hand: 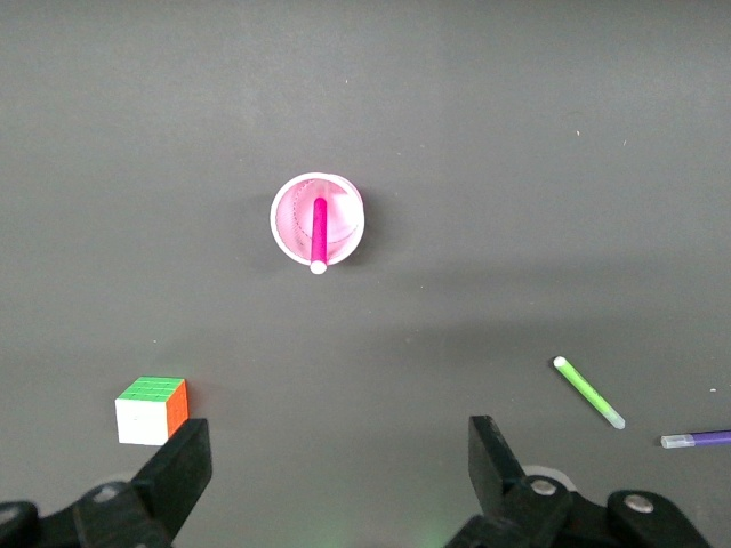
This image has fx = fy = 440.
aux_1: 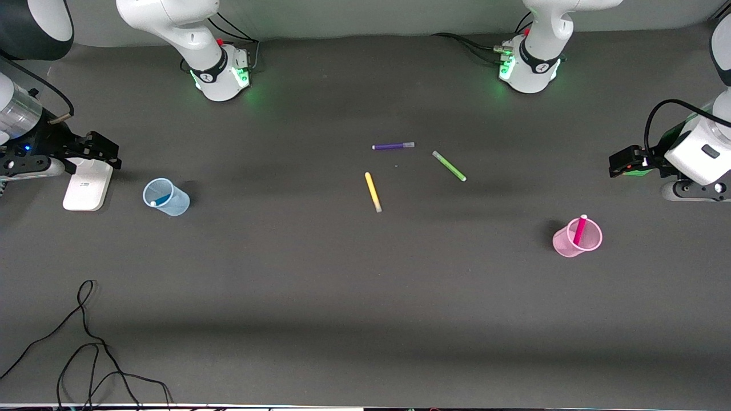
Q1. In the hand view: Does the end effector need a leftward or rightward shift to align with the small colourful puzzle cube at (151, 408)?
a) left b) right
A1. a)

